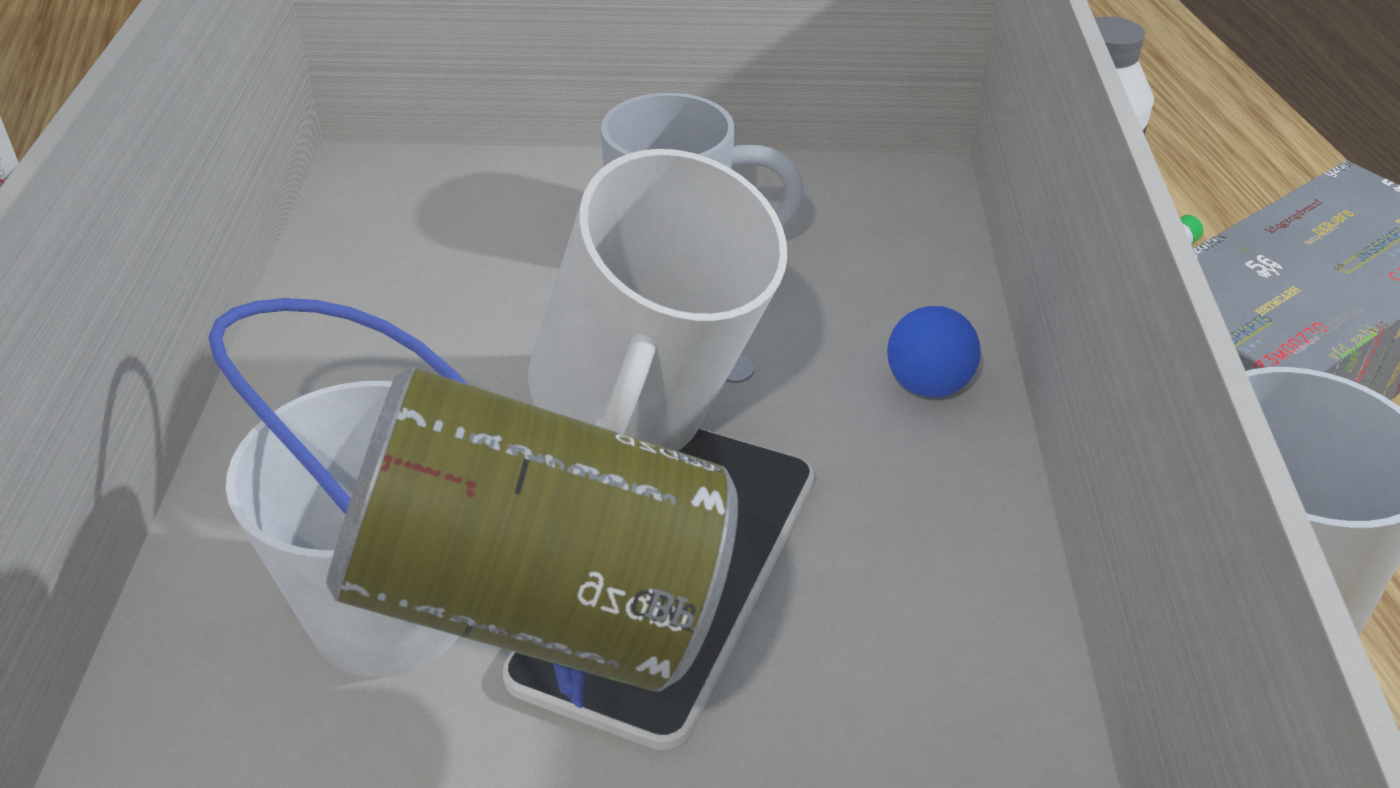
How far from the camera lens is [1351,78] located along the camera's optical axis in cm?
271.2

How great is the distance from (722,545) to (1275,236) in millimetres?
360

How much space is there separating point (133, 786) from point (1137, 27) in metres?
0.57

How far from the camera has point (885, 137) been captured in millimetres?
779

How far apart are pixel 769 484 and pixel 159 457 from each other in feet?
0.86

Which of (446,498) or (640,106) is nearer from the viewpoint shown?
(446,498)

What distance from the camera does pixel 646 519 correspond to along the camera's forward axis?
38.5 cm

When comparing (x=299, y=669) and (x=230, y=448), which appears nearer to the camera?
(x=299, y=669)

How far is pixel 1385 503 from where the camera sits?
0.52 metres

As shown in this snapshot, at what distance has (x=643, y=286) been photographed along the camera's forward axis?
23.47 inches

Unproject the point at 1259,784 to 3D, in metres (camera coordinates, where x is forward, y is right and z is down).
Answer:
(0.351, 0.148, 0.104)

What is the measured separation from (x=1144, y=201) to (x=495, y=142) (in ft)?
1.44

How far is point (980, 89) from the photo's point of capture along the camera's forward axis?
2.482 feet

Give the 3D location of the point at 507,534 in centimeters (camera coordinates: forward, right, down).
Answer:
(37.4, -5.4, 4.0)

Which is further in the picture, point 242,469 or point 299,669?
point 299,669

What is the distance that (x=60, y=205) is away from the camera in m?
0.48

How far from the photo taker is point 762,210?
0.53 metres
